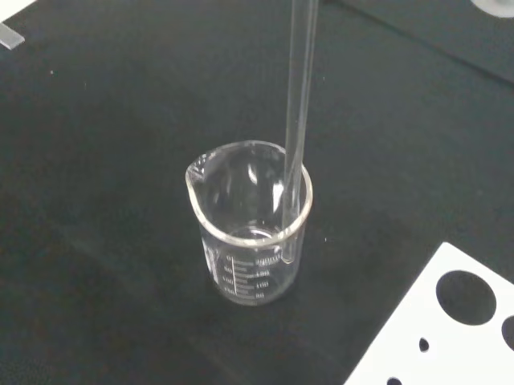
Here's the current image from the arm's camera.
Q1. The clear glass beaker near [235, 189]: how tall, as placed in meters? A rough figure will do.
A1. about 0.10 meters

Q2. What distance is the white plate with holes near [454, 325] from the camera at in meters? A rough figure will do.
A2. about 0.24 meters

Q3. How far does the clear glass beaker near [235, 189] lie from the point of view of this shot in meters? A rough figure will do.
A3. about 0.31 meters

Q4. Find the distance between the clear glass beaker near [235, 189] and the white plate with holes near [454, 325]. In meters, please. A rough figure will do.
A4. about 0.15 meters

